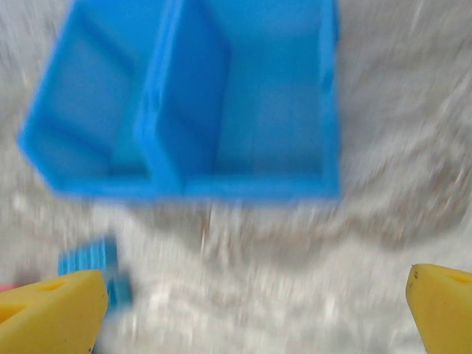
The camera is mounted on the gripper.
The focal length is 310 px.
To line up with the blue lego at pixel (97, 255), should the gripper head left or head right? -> left
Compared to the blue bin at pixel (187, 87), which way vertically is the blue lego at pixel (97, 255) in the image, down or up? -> down
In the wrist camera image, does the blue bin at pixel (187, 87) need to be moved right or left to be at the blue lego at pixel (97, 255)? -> left
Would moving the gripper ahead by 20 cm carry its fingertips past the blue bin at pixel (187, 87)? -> no
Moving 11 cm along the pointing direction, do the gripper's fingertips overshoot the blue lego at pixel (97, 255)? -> no
